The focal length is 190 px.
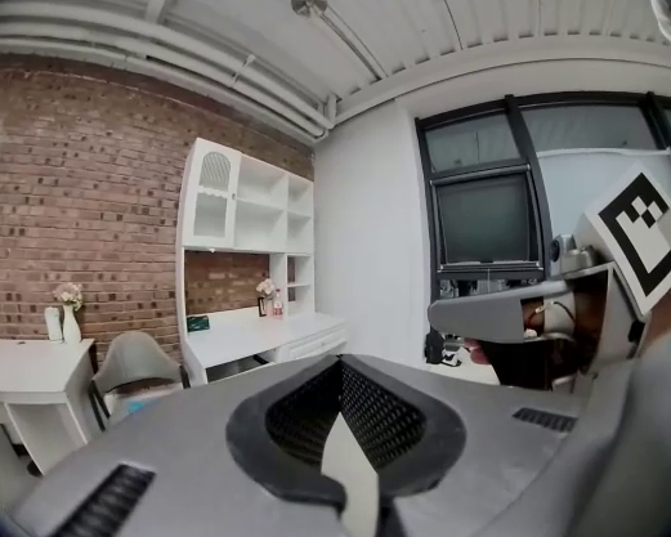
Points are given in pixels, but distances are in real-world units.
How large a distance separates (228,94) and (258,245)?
1.296 metres

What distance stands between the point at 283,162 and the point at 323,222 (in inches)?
29.42

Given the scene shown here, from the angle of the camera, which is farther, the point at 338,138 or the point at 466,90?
the point at 338,138

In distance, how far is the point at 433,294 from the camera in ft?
5.101

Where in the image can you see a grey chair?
(132, 367)

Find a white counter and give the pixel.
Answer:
(264, 336)

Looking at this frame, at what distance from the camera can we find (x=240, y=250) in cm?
124.2

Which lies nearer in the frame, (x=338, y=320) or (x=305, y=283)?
(x=338, y=320)

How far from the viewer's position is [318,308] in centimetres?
205.3

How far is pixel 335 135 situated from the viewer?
190.5 cm

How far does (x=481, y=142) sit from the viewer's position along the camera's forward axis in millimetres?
1337

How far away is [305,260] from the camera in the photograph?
1.716 metres

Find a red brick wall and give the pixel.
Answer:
[67, 209]

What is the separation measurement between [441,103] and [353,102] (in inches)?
34.57

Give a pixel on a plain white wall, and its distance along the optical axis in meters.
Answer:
[368, 233], 1.684 meters

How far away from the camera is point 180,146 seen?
1023 mm

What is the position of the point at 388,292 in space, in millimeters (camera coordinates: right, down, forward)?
(437, 206, 1581)

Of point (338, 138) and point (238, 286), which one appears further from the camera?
point (338, 138)

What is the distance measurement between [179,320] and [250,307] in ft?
1.974

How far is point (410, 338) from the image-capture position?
1458 millimetres

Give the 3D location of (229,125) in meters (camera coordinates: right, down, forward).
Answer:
(-0.916, -1.217, 1.296)
